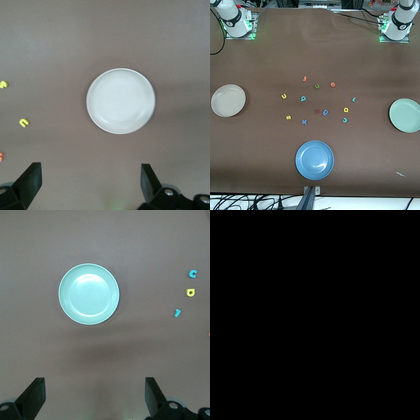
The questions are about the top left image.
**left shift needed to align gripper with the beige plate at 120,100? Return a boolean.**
false

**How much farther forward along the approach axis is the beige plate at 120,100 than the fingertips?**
35.6cm from the fingertips.

